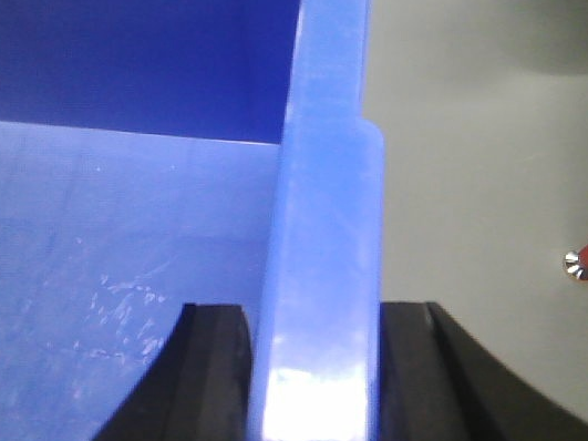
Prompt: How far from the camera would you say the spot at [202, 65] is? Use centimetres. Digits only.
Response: 24.2

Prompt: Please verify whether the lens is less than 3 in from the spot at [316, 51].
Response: Nope

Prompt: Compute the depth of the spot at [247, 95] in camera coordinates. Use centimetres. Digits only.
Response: 26.4

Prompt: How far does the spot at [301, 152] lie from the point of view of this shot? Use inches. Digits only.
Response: 5.3

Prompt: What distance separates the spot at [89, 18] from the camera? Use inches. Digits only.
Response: 8.8

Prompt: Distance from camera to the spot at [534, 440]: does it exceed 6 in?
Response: Nope

